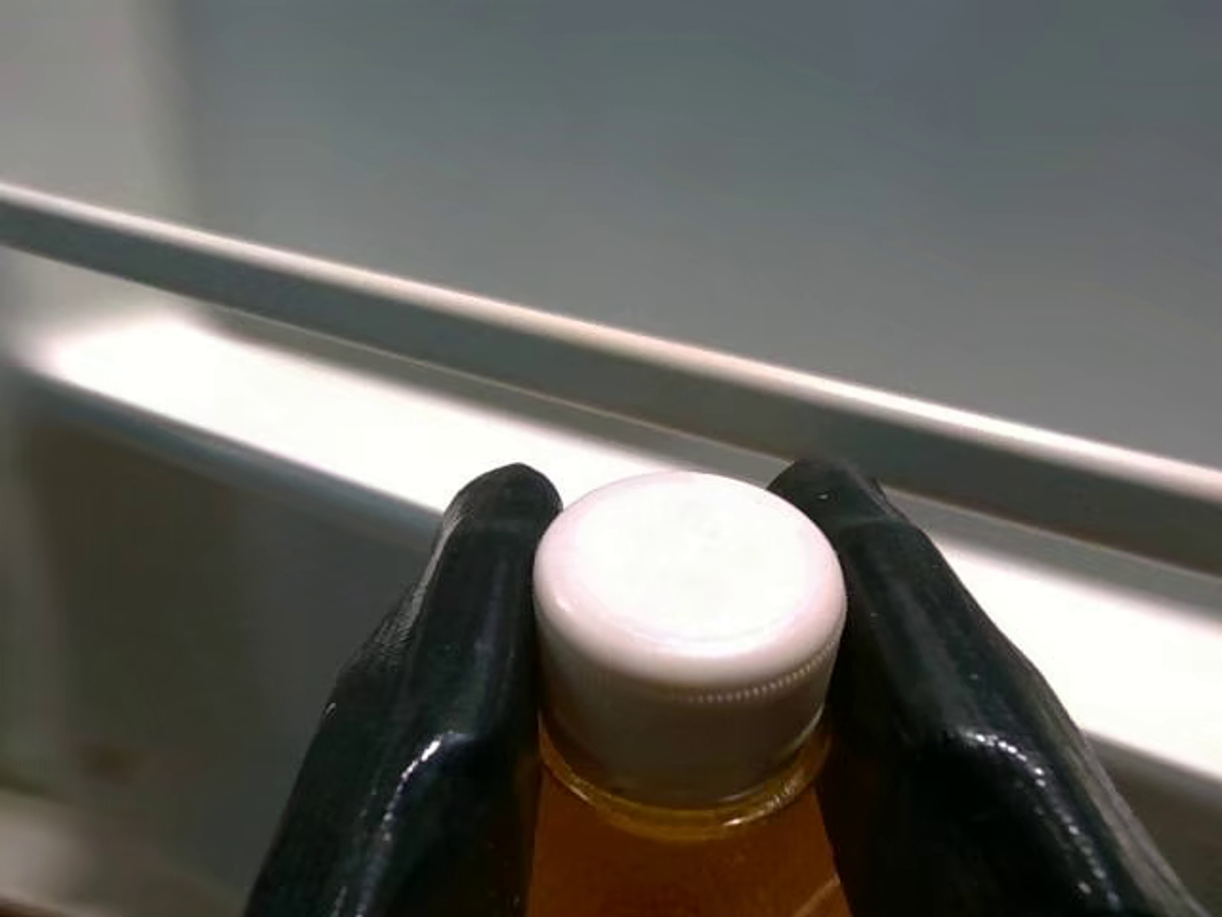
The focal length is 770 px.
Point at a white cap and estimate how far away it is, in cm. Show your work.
Pixel: (690, 593)
Edges: (690, 472), (690, 807)
Span in pixels = 807 − 472 = 335 px
Actual span ≈ 3.0 cm
Distance = focal length × actual span ÷ span in pixels = 770 × 3.0 ÷ 335 = 6.9 cm
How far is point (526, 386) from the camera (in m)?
0.142
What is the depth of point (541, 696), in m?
0.068
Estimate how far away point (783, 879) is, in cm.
7.2
